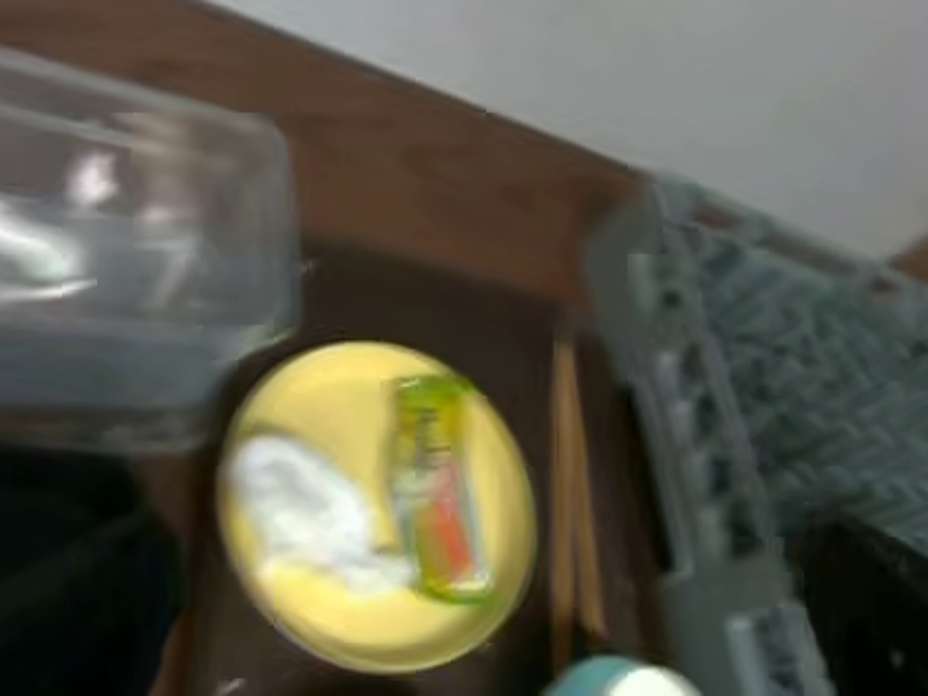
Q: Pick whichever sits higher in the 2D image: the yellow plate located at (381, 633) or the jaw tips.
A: the jaw tips
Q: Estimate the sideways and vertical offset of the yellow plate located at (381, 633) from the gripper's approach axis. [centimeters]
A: 5.7 centimetres left; 25.0 centimetres down
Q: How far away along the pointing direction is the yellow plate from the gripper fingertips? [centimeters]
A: 18.9 centimetres
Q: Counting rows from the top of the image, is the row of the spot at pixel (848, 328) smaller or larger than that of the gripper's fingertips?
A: smaller
